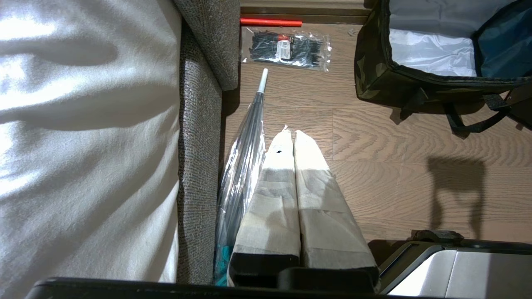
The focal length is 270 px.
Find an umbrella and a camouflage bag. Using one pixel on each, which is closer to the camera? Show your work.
Umbrella: pixel (245, 150), depth ≈ 64.2 cm
Camouflage bag: pixel (374, 70), depth ≈ 57.8 cm
Depths: 57.8 < 64.2
Answer: camouflage bag
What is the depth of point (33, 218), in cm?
13.3
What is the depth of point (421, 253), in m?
0.38
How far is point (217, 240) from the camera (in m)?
0.56
